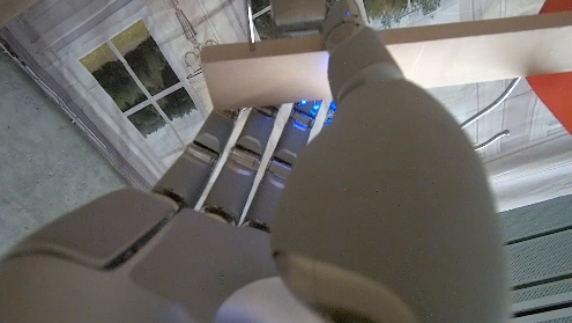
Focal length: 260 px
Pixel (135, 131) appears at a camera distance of 61.5 cm.
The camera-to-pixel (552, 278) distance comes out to 109.5 cm.
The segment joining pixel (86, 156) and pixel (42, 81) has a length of 18.3 cm.
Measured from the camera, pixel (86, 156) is 65.7 cm away.
